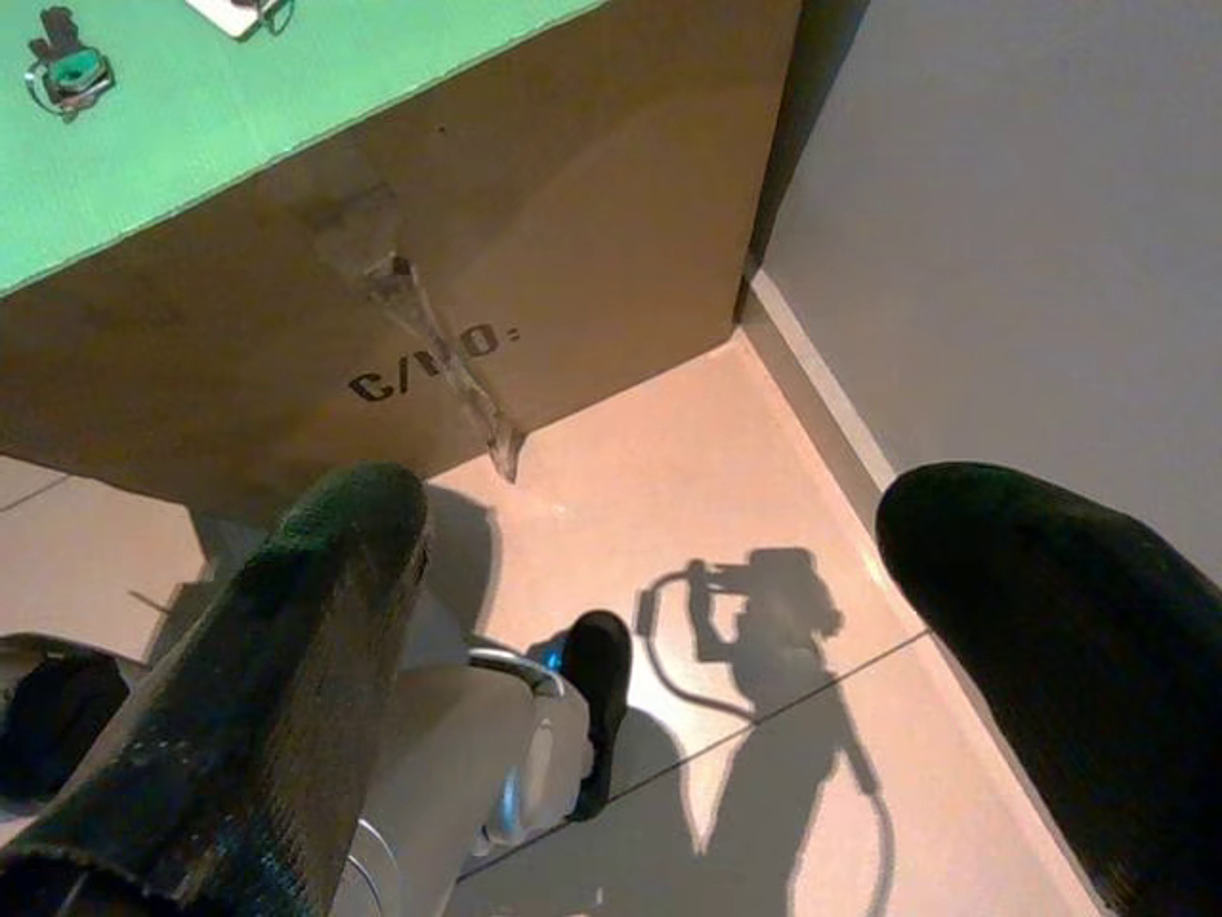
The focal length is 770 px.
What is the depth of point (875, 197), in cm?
45.5
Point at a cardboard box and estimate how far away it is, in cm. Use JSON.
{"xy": [167, 319], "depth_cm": 36.2}
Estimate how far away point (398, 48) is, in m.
0.30
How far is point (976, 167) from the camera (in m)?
0.36
